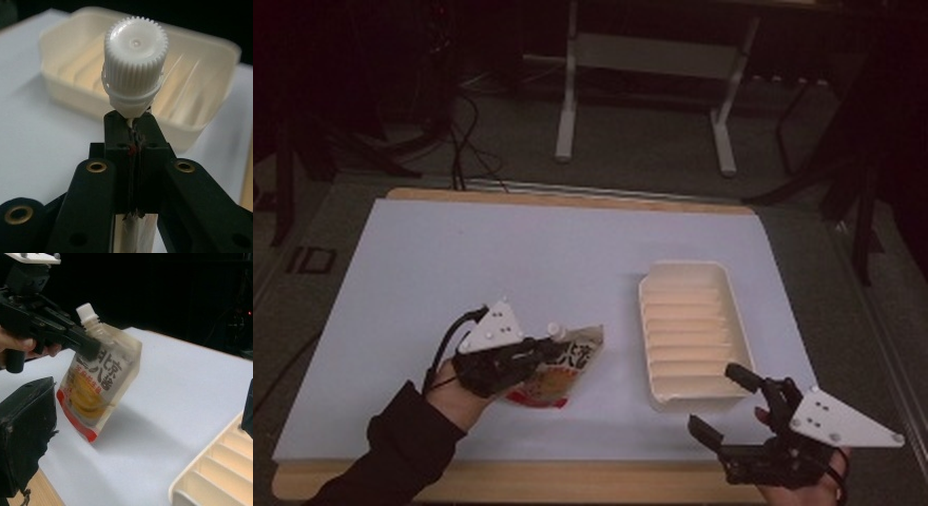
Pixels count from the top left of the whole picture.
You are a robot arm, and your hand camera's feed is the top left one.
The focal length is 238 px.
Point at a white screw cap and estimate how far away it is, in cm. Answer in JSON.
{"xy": [135, 56], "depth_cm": 7.9}
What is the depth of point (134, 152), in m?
0.08
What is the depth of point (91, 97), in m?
0.29
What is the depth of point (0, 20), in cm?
208.6
